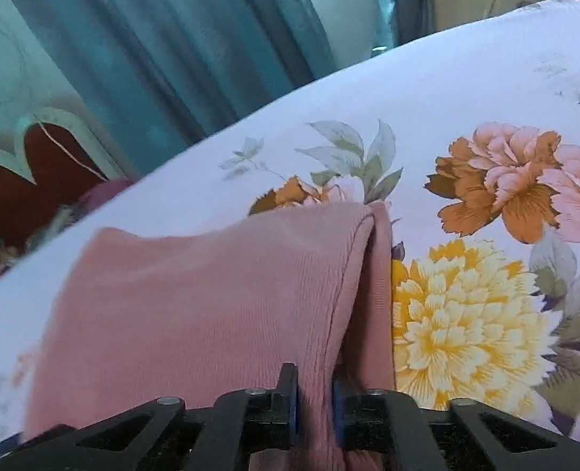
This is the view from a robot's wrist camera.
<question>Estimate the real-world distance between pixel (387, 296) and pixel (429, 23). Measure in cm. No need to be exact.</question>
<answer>approx. 115 centimeters</answer>
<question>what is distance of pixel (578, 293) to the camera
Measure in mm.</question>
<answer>approx. 153 millimeters</answer>
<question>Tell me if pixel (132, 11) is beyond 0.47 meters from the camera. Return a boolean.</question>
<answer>true</answer>
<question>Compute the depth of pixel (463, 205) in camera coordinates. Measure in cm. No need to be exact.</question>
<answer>approx. 23 centimeters</answer>
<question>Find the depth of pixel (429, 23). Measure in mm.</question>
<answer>approx. 1041 millimeters</answer>
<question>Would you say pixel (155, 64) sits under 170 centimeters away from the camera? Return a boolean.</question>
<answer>true</answer>
